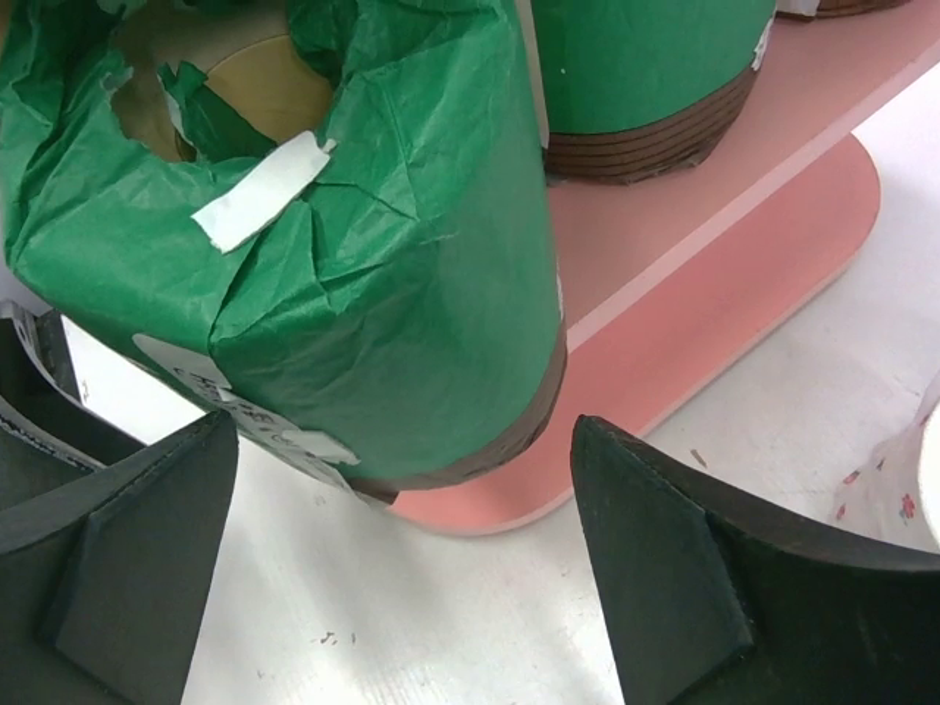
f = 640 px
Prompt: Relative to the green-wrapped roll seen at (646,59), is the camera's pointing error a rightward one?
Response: no

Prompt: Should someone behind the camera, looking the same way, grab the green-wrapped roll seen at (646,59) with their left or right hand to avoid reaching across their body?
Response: right

